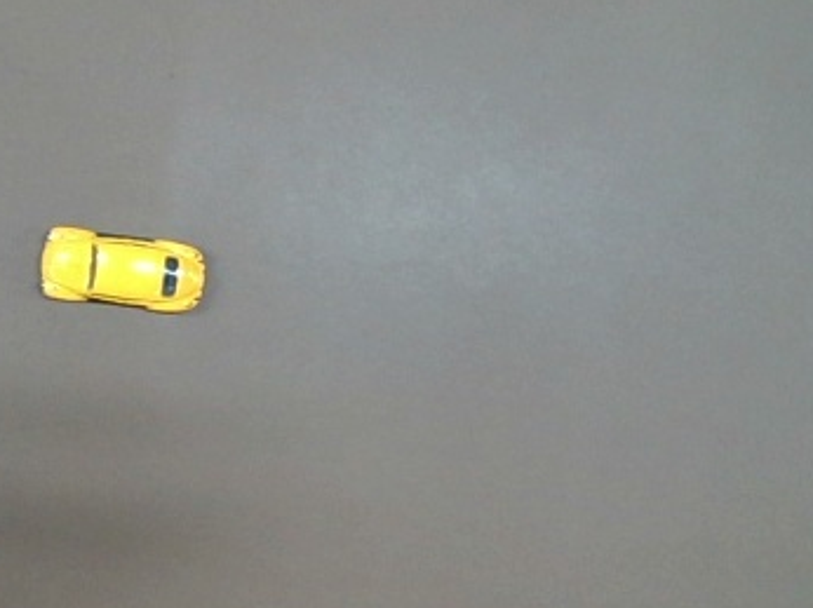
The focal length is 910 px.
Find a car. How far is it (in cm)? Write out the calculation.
Location: (121, 266)
Edge pixels: (40, 260), (206, 280)
Span in the image = sqrt((206 - 40)**2 + (280 - 260)**2) = 167 px
Actual span ~ 10.5 cm
Depth = focal length * actual span / span in the image = 910 * 10.5 / 167 = 57.2 cm
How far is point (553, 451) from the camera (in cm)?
62.1
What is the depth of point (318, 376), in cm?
61.5
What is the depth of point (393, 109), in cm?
60.6
